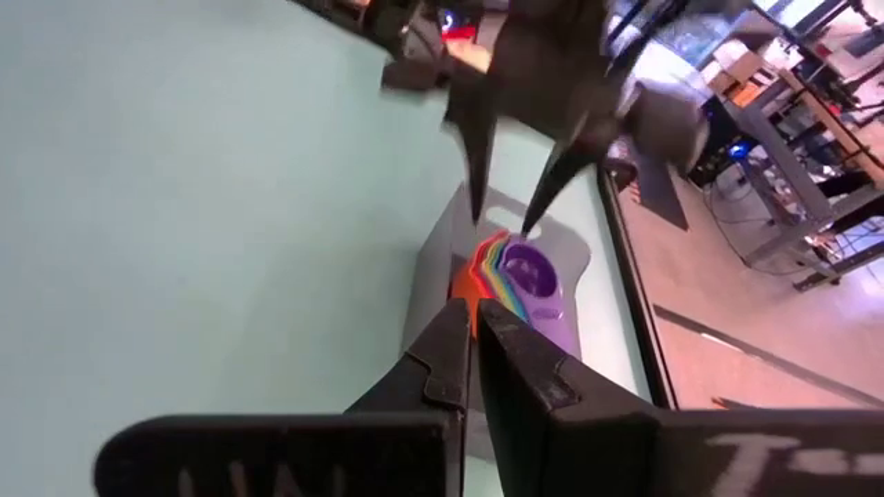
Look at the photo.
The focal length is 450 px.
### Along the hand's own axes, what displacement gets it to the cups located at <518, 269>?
right 5.0 centimeters / down 8.2 centimeters / forward 21.9 centimeters

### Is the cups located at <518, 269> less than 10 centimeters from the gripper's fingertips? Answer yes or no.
no

